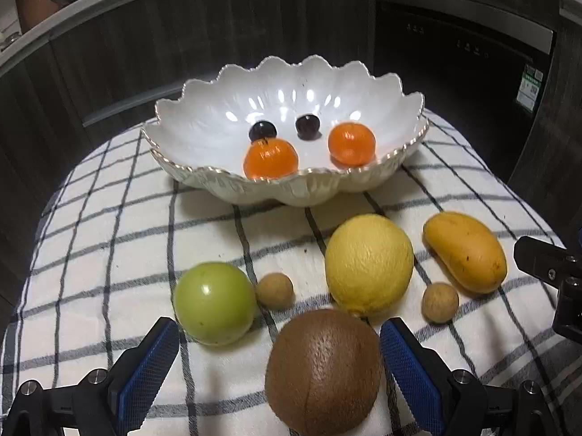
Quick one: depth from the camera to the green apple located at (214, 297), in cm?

14.0

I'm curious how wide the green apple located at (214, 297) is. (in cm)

4.6

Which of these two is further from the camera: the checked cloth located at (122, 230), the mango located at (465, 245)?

checked cloth

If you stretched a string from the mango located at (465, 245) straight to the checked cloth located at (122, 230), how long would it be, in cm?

29.1

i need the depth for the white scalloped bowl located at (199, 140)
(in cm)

29.3

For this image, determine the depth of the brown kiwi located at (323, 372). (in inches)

4.1

